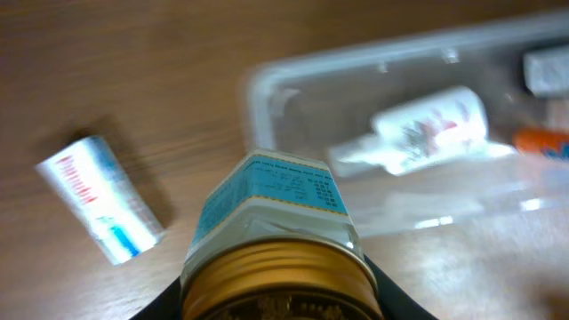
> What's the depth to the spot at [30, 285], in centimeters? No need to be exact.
The spot at [30, 285] sits about 32cm away.
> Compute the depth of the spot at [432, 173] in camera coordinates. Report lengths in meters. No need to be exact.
Estimated at 0.32m.
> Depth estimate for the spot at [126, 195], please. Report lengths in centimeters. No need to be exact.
I'd estimate 28cm.
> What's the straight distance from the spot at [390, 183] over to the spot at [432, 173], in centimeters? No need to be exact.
Looks like 5cm.
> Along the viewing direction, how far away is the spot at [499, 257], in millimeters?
It's roughly 340mm from the lens.
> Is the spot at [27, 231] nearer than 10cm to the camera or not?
No.
